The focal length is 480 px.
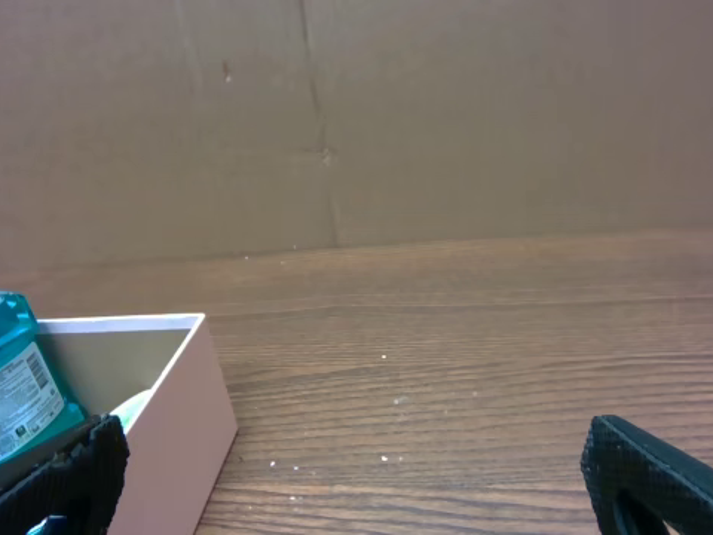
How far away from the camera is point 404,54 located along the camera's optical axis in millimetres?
527

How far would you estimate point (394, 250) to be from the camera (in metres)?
0.613

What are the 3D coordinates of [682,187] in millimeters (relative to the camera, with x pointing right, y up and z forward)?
(380, 93, 564)

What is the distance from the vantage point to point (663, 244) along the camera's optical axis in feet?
1.787

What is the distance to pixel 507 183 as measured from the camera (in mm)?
581

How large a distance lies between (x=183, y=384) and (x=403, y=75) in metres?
0.412

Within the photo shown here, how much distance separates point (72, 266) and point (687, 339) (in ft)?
2.466

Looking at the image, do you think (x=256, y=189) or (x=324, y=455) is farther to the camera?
(x=256, y=189)

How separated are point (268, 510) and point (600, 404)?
0.238 m

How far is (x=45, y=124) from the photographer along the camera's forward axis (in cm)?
59.9

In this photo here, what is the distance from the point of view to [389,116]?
558 millimetres

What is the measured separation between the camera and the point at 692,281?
1.539ft

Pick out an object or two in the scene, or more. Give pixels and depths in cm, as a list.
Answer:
- box wall (181, 409): 27.6 cm

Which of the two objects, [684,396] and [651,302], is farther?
[651,302]

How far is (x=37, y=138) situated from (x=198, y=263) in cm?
25.7

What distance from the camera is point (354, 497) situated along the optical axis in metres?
0.298

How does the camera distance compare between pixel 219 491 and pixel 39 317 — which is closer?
pixel 219 491

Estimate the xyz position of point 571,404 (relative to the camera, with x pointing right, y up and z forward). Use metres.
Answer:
(0.153, -0.098, 0.345)
